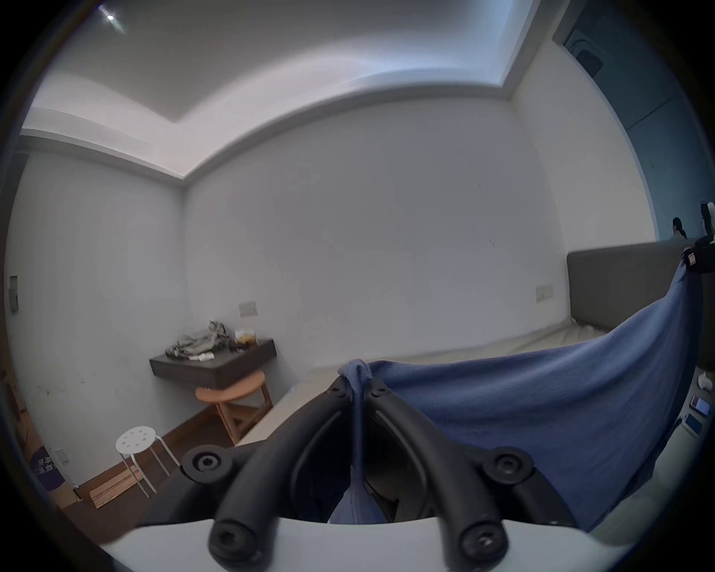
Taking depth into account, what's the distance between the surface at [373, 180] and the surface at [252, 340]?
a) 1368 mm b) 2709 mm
a) 1368 mm
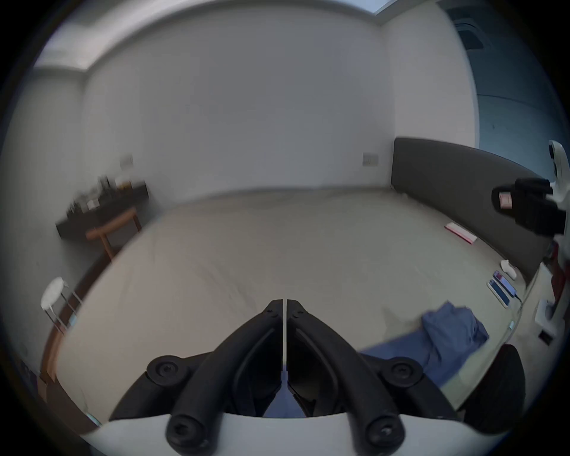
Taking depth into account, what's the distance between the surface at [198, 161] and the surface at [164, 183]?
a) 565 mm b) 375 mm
b) 375 mm
